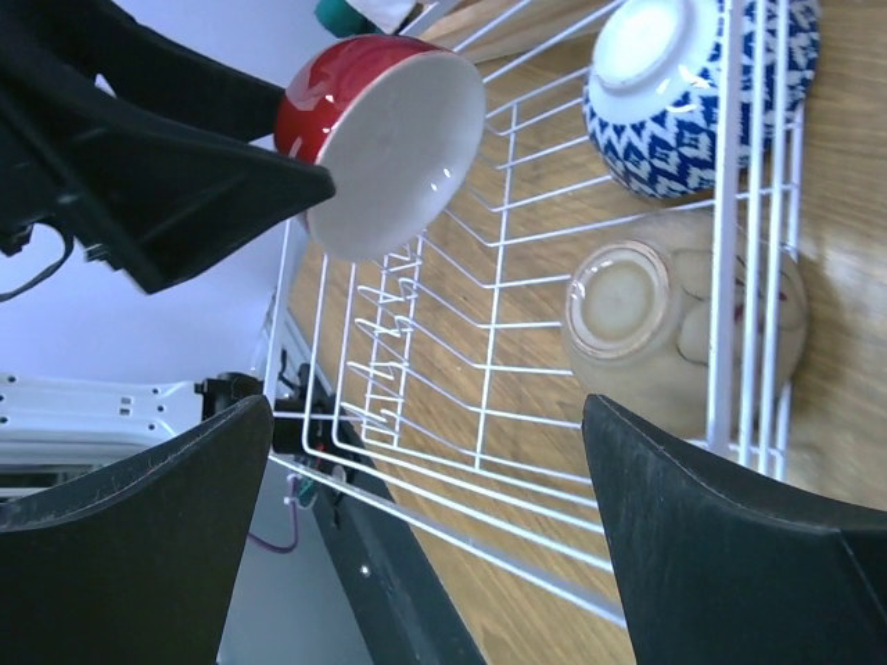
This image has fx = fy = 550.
How far away from the fingertips is the blue-white bowl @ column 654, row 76 (cm)? Leave out the unit.

19.6

